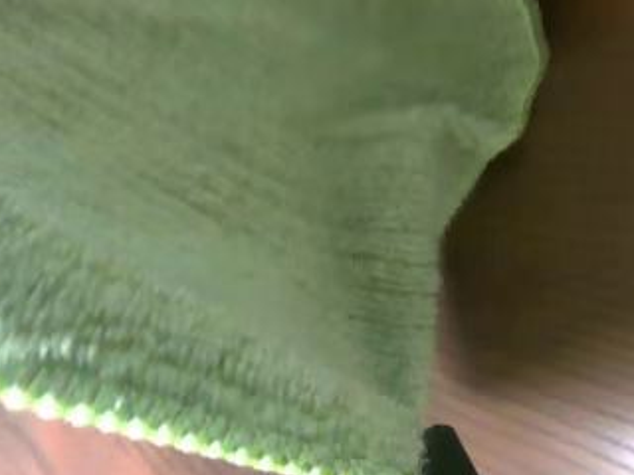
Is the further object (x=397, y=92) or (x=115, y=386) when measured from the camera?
(x=397, y=92)

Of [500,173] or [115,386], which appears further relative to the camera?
[500,173]

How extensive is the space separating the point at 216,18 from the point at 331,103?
31mm

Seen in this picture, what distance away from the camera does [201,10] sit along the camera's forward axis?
0.472 ft

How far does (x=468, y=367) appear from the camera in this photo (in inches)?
6.29

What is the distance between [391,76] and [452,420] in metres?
0.09

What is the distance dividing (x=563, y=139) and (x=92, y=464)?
32.2 centimetres

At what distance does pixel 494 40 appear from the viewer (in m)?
0.14

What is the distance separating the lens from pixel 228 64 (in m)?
0.14

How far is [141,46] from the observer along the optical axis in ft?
0.44

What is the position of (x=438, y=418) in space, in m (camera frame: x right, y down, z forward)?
(0.033, 0.048, 0.168)

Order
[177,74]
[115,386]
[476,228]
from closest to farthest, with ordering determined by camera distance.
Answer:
1. [115,386]
2. [177,74]
3. [476,228]

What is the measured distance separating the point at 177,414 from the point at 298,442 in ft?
0.05

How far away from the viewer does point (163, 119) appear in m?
0.13

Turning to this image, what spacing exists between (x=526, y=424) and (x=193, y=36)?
0.11 meters

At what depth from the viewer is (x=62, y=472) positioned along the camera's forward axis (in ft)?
1.33

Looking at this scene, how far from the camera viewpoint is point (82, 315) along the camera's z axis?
3.41 inches

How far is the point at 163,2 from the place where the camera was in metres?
0.14

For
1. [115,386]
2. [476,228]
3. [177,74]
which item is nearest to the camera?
[115,386]

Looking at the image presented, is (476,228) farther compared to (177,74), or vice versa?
(476,228)

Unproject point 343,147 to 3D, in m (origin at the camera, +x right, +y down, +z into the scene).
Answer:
(0.006, -0.020, 0.143)

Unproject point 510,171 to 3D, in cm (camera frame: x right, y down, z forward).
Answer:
(4.7, -1.6, 15.1)

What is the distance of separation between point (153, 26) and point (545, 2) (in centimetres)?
8.7
